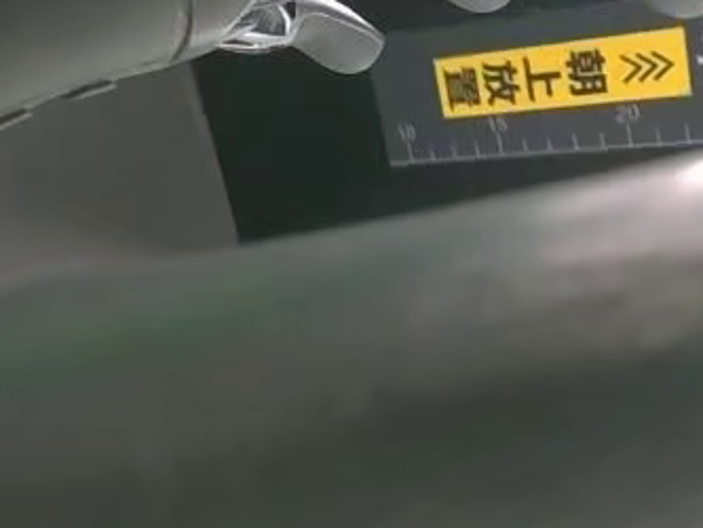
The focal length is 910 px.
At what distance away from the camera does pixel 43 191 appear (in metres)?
0.320

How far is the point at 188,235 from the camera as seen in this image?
1.214 feet

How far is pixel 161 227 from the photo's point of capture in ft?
1.179

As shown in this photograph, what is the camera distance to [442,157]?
1.030ft

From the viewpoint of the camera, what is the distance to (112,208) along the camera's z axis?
0.343 meters

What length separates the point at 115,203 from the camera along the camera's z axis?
34.4cm

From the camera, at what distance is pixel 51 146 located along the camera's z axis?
325 millimetres

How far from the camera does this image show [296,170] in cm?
35.7
